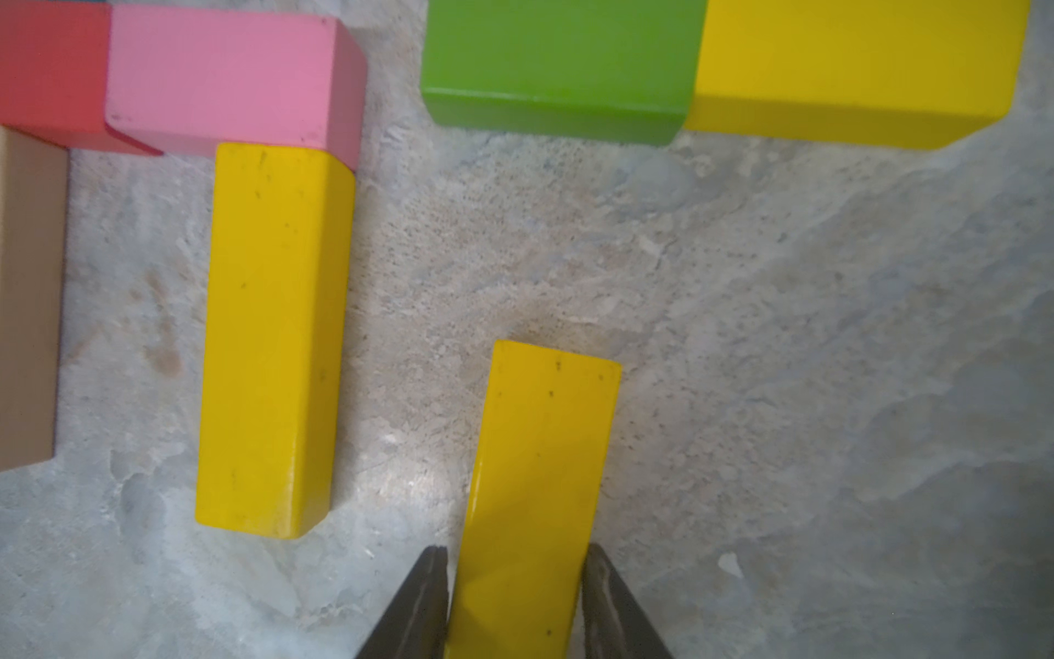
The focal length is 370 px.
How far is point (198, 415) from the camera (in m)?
0.113
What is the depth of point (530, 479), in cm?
8.5
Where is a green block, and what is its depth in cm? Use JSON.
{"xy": [550, 67], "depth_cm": 8.4}
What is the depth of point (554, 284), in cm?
10.0
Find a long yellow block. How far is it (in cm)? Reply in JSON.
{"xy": [865, 72], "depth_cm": 7.8}
